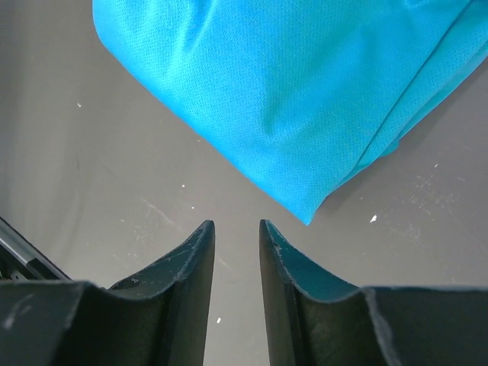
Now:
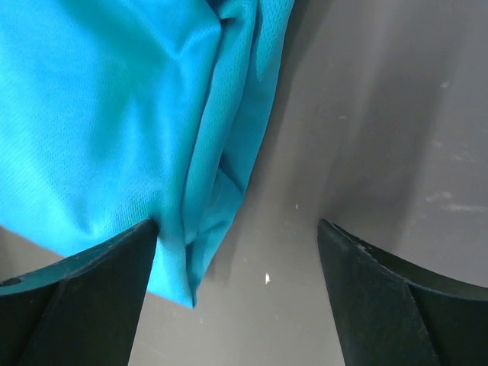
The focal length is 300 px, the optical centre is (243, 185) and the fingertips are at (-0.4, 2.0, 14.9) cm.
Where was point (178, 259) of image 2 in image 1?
[335, 177]
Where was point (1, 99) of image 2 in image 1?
out of view
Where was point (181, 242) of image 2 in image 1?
[354, 164]
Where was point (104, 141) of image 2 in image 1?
[322, 57]
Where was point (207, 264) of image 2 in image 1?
[328, 195]
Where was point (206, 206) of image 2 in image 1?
[388, 142]
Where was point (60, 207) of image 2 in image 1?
[258, 101]
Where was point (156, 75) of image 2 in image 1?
[387, 17]
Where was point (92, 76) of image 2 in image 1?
out of view
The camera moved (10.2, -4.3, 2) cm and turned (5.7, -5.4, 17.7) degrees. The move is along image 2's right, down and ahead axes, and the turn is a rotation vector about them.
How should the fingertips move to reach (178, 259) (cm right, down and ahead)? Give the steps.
In image 1: (335, 177)
Lens distortion: small
Corrected for the turn = (335, 177) rotated by (-5.7, 5.4, -17.7) degrees = (364, 174)
Shift in x = 364 - 178 = 186 px
Pixels from centre = 364 - 243 = 121 px
Depth = (focal length * move right - pixels from centre * move ahead) / shift = (300 * 10.2 - 121 * 2) / 186 = (3060 - 242) / 186 = 2818 / 186 = 15.2 cm
Right of the camera = (x - centre x) * depth / focal length = (178 - 243) * 15.2 / 300 = -3.3 cm
Down from the camera = (y - centre y) * depth / focal length = (259 - 185) * 15.2 / 300 = 3.7 cm
From the fingertips = (right, down, depth) - fingertips = (-3.3, 3.7, 15.2) - (-0.4, 2.0, 14.9) = (-2.9, 1.7, 0.3) cm
Is that point where the fingertips would close? maybe
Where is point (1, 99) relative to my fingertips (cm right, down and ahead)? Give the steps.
In image 1: out of view, so can't triangulate
Estimated depth ~ 12.9 cm
Right of the camera ~ -10.6 cm
Down from the camera ~ -3.8 cm
From the fingertips = (right, down, depth) - fingertips = (-10.6, -3.8, 12.9) - (-0.4, 2.0, 14.9) = (-10.2, -5.8, -2.0) cm
Is that point where the fingertips would close? no
